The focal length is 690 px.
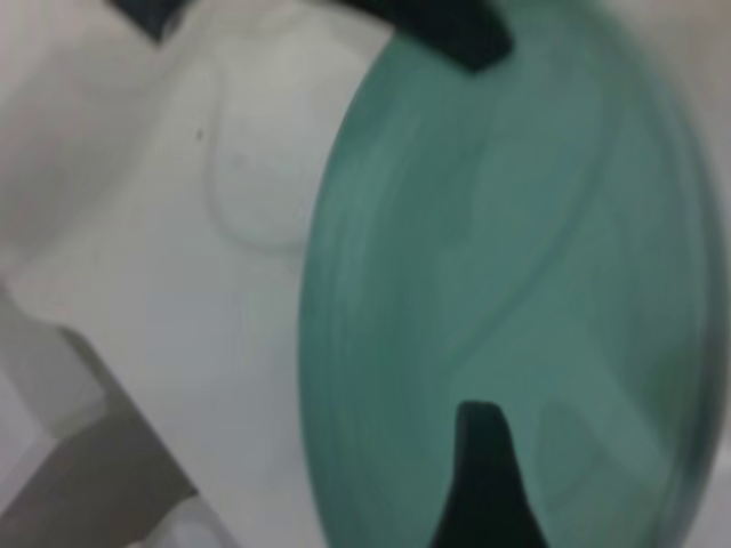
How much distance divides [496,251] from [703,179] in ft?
0.280

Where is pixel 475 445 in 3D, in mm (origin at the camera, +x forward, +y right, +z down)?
(106, 18, 25)

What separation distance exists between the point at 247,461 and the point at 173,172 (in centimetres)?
16.9

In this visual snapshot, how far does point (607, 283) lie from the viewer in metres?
0.278

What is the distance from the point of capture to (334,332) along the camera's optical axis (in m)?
0.332

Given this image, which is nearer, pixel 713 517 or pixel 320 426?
pixel 713 517

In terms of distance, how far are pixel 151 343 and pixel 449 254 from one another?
0.174 metres

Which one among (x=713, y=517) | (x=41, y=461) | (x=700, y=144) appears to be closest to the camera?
(x=713, y=517)

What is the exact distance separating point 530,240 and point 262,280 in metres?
0.139

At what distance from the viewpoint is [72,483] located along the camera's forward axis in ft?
3.102

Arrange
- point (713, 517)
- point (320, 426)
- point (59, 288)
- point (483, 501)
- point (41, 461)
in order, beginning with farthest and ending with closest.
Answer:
point (41, 461)
point (59, 288)
point (320, 426)
point (713, 517)
point (483, 501)

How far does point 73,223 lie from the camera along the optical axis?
0.422 metres

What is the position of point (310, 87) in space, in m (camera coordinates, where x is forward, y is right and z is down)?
(0.371, -0.026, -0.103)

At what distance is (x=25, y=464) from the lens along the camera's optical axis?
86.6cm

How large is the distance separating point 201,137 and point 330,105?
0.082 meters

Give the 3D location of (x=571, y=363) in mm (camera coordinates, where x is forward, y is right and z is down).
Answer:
(279, 85, 34)

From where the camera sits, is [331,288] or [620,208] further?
[331,288]

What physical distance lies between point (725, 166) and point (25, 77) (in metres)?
0.423

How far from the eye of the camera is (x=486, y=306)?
0.300 m

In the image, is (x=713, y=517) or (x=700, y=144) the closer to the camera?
(x=713, y=517)

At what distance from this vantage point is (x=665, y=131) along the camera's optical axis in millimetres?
286

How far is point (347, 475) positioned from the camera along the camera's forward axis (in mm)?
317

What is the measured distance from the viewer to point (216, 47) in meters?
0.404
